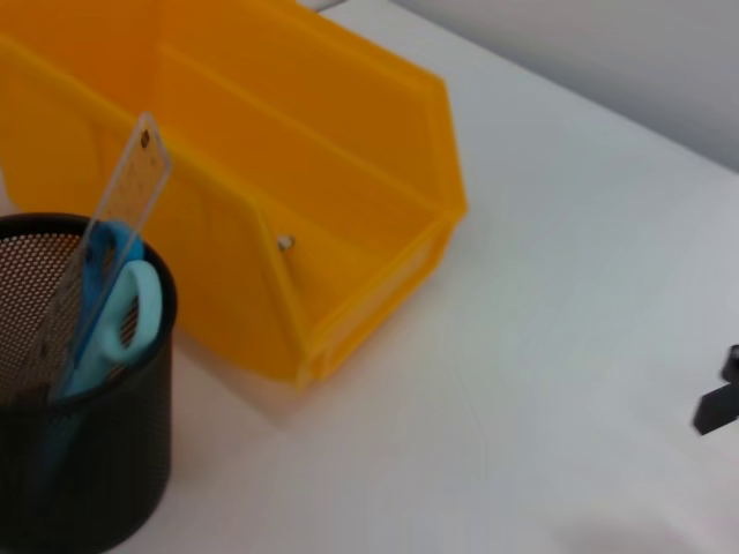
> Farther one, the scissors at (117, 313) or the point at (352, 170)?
point at (352, 170)
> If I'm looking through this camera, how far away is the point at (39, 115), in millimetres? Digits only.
312
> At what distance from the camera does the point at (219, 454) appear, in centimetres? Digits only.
31.0
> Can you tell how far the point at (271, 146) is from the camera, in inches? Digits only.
16.1
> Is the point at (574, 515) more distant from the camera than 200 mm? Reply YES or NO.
YES
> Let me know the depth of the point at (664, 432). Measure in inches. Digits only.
14.5
